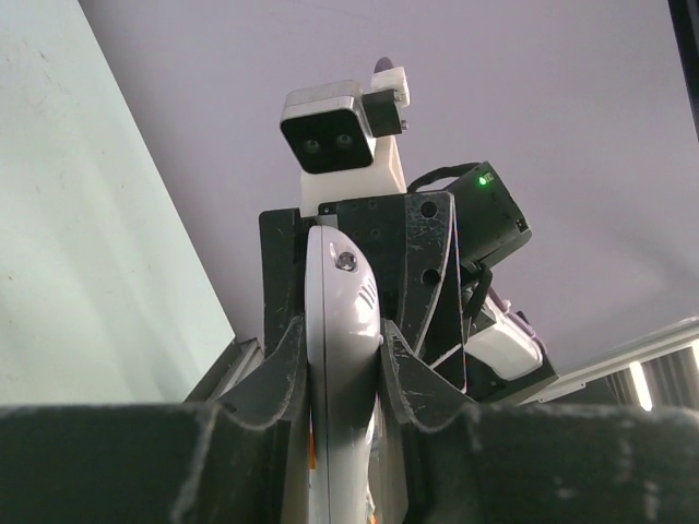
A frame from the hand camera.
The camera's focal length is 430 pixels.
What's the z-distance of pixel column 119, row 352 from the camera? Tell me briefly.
The camera depth at pixel column 119, row 352 is 46.2 cm.
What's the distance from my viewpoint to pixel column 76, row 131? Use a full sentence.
By my estimate, pixel column 76, row 131 is 53.8 cm from the camera.
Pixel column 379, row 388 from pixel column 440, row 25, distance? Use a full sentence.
Going straight from pixel column 379, row 388 to pixel column 440, row 25 covers 76.8 cm.
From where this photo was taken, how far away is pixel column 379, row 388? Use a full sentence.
Along the camera's viewing axis, pixel column 379, row 388 is 11.6 cm out.
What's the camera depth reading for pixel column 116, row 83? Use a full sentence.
The distance between the lens and pixel column 116, row 83 is 69.4 cm.
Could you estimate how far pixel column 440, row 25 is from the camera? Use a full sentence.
The camera is separated from pixel column 440, row 25 by 72.6 cm.
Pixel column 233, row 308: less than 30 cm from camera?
no
